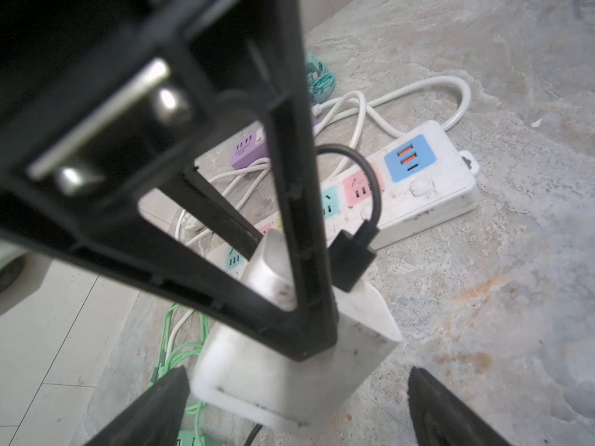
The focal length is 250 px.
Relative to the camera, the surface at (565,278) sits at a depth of 0.14 m.
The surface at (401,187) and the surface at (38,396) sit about 0.65 m from each other.
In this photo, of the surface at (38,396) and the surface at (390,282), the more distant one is the surface at (38,396).
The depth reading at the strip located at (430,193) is 0.19 m.
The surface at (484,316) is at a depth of 0.16 m.
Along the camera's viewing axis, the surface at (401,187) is 0.21 m out.
